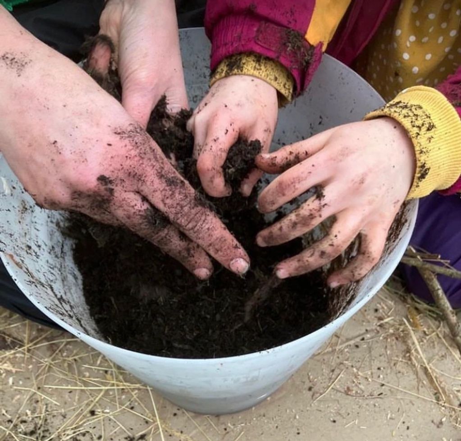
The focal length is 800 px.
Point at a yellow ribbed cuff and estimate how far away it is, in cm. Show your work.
Position in the image: (257, 71)
Endpoints: (221, 62), (294, 83)
Apparent size = sqrt((294 - 221)^2 + (83 - 62)^2) = 76 px
Actual size: about 6.0 cm
Distance = focal length * actual size / apparent size = 800 * 6.0 / 76 = 63.2 cm
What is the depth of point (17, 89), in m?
0.523
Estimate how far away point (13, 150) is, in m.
0.533
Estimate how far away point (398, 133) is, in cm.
56.5
